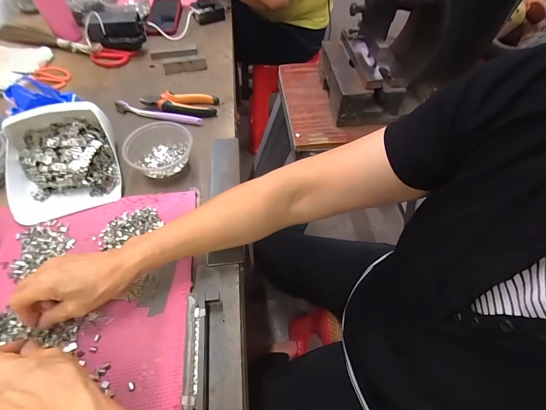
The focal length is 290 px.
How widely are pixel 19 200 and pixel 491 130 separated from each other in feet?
1.91

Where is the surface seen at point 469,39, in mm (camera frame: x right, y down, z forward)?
(357, -300, 525)

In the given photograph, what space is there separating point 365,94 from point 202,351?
0.52m

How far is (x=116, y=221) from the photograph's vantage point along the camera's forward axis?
1.385 feet

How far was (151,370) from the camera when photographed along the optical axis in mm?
322

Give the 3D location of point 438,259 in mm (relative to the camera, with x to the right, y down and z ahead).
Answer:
(153, 51, 268)

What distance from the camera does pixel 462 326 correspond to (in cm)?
23.3

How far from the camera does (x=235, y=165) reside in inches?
20.22

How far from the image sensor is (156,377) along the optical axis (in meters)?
0.32

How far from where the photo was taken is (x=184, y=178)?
1.607 feet

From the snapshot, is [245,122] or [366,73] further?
[245,122]

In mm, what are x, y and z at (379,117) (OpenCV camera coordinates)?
(224, -184, 610)

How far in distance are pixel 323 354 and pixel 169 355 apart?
33.1 cm

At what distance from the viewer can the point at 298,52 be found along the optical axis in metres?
1.15

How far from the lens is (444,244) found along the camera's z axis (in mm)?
260

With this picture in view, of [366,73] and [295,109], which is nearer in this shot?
[366,73]

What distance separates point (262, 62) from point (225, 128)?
0.73 m

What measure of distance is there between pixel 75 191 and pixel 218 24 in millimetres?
592

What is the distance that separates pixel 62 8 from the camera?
0.69 metres

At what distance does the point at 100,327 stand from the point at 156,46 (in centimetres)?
65.4

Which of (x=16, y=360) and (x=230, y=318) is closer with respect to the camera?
(x=16, y=360)

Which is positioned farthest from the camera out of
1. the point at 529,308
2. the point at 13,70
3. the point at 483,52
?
the point at 13,70

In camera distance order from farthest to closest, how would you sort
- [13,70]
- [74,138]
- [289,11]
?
1. [289,11]
2. [13,70]
3. [74,138]
